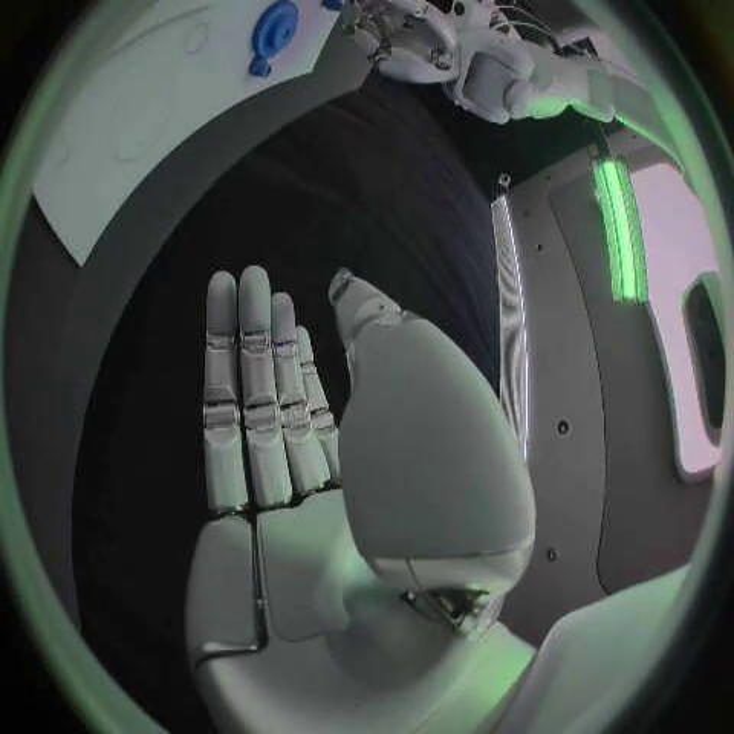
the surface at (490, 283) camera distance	136 centimetres
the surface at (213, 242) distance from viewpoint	42 centimetres
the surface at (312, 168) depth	62 centimetres
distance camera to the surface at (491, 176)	180 centimetres
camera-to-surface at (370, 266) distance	73 centimetres
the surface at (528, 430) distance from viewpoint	112 centimetres
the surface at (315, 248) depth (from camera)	61 centimetres
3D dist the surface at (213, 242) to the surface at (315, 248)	31 centimetres
